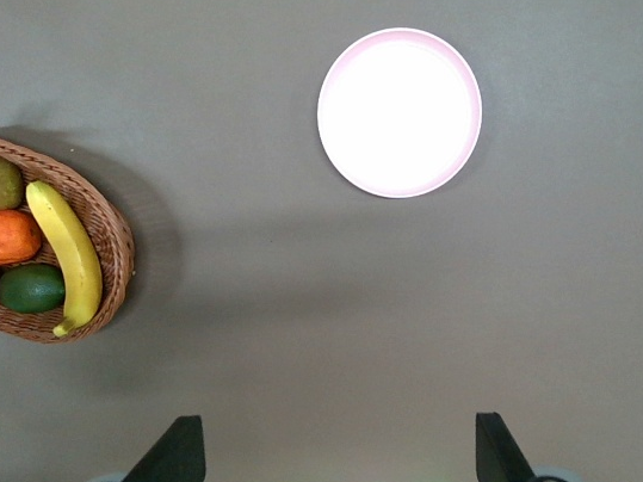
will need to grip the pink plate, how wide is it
About 197 millimetres, judging by the image.
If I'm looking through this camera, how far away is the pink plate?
About 562 millimetres from the camera.
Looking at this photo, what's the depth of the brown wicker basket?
Depth: 559 millimetres.
